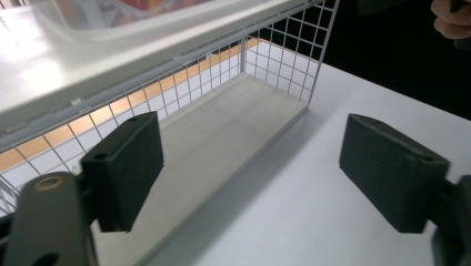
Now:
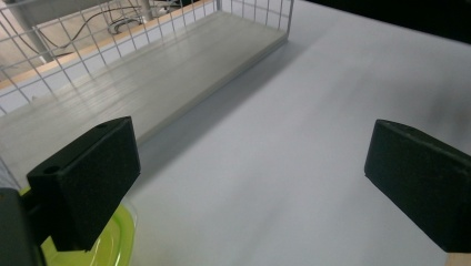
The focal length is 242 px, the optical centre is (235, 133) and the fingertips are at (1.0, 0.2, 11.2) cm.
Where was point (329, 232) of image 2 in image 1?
out of view
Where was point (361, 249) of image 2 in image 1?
out of view
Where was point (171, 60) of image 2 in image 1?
[201, 131]
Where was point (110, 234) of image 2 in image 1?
out of view
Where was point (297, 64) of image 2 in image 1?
[319, 138]
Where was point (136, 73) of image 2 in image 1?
[169, 144]
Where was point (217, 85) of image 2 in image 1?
[246, 163]
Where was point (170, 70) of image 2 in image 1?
[202, 143]
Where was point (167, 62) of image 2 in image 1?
[197, 133]
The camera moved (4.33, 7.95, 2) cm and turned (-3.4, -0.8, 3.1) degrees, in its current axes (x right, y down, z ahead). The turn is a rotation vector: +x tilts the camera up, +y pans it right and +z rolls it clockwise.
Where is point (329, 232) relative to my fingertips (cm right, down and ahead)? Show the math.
In image 1: out of view, so can't triangulate
Depth by eye ~ 19.0 cm
Right of the camera = (x - centre x) * depth / focal length = (329 - 235) * 19.0 / 242 = 7.4 cm
Down from the camera = (y - centre y) * depth / focal length = (232 - 133) * 19.0 / 242 = 7.8 cm
Offset = (right, down, depth) - fingertips = (7.4, 7.8, 19.0) - (1.0, 0.2, 11.2) = (6.4, 7.6, 7.8) cm
Between the fingers? no
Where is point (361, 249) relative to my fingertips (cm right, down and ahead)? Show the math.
In image 1: out of view, so can't triangulate
Depth by eye ~ 18.1 cm
Right of the camera ~ 9.5 cm
Down from the camera ~ 8.9 cm
Offset = (right, down, depth) - fingertips = (9.5, 8.9, 18.1) - (1.0, 0.2, 11.2) = (8.5, 8.7, 6.9) cm
Between the fingers? no
